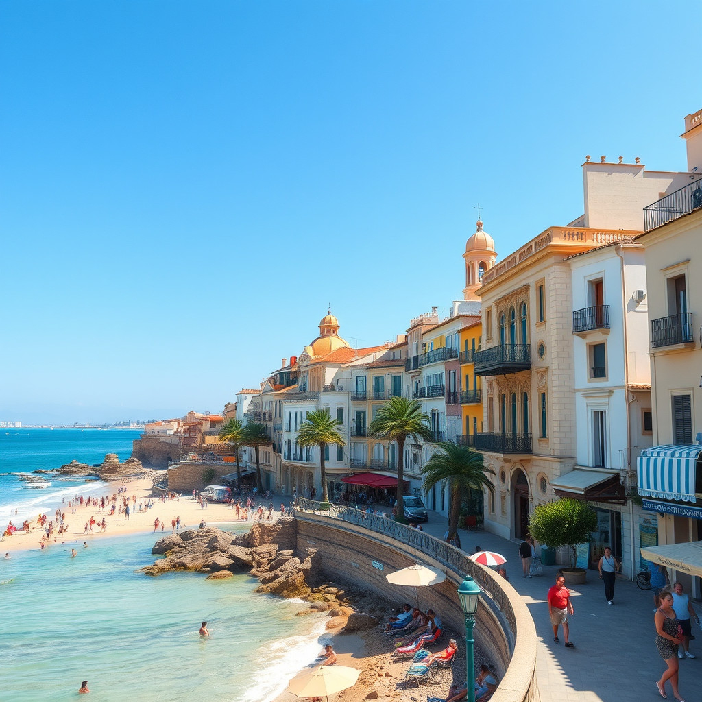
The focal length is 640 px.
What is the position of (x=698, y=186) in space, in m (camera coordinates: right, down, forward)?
(10.80, -5.12, 19.89)

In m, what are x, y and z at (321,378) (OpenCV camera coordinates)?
(-2.65, 2.46, 56.88)

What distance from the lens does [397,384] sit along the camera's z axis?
5097cm

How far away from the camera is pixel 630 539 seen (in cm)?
2244

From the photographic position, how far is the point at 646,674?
12992mm

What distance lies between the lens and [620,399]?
23.7 metres

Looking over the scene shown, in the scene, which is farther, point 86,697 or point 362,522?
point 362,522

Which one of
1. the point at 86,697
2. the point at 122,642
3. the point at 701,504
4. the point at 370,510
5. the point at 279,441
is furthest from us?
the point at 279,441

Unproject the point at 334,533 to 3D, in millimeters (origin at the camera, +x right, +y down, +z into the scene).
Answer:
(-882, 10006, 35094)

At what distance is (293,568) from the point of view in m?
34.2

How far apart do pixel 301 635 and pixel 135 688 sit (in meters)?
6.80

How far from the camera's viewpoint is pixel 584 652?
1439 centimetres

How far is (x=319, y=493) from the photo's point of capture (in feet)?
182

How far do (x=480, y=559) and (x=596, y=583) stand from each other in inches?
196

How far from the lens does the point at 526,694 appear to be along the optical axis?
9.48 meters

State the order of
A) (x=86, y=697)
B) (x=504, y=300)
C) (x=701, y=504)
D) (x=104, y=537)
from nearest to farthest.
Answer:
(x=701, y=504), (x=86, y=697), (x=504, y=300), (x=104, y=537)

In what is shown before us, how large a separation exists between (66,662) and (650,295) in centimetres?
2484

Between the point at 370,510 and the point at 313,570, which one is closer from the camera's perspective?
the point at 313,570

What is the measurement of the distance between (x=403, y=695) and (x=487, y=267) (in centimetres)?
3780

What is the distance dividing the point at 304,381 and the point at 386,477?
16868 mm

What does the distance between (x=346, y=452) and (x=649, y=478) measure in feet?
116

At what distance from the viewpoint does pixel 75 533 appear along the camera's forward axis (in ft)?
176

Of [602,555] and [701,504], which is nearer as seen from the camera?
[701,504]
